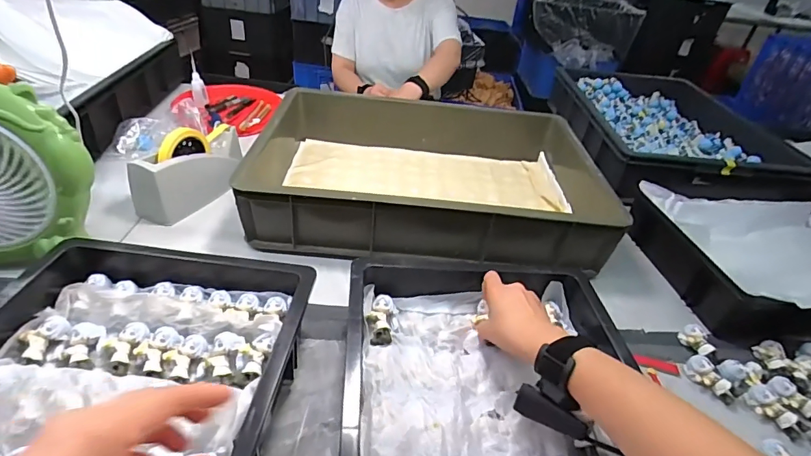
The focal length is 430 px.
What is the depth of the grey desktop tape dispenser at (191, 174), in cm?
79.7
